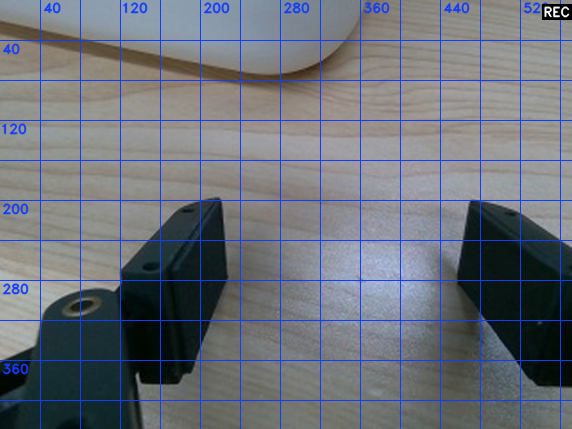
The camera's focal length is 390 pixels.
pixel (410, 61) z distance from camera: 5.6 in
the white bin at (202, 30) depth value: 4.7 in
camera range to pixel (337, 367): 3.7 in
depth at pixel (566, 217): 4.3 in
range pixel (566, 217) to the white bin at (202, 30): 4.8 in
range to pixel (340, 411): 3.5 in
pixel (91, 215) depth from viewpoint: 4.7 in
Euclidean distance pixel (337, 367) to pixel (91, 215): 3.2 in
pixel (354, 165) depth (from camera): 4.8 in
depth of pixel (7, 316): 4.1 in
